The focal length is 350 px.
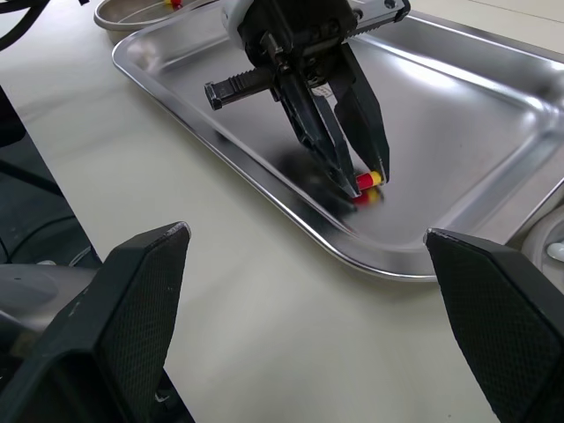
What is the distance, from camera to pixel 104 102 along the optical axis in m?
0.277

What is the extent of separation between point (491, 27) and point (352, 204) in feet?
0.790

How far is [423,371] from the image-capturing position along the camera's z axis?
131mm

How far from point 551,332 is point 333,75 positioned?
6.50 inches

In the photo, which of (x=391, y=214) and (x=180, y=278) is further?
(x=391, y=214)

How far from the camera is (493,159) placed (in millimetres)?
201

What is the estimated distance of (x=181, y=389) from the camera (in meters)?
0.135

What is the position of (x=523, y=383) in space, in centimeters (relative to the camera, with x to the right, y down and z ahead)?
(4.5, 3.2, 6.4)

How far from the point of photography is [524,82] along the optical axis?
23.1 cm

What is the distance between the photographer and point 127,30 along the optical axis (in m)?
0.318

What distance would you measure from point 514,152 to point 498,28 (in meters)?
0.161

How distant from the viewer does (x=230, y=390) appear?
0.133 meters

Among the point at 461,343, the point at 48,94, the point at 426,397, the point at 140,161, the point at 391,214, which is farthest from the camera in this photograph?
the point at 48,94

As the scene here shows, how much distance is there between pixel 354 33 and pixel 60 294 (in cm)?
32.7

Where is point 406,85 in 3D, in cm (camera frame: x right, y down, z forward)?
(9.4, -9.7, 25.7)

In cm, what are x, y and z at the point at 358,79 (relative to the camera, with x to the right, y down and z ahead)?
(4.0, -7.1, 17.9)

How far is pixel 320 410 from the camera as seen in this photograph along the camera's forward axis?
0.126 metres

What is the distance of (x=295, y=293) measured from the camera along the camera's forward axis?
0.157 meters

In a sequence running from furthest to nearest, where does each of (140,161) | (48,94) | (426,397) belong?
(48,94) > (140,161) > (426,397)

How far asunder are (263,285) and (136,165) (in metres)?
0.124

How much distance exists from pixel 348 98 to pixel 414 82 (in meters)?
0.108

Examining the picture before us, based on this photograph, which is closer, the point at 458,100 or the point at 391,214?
the point at 391,214

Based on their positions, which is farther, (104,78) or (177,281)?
(104,78)
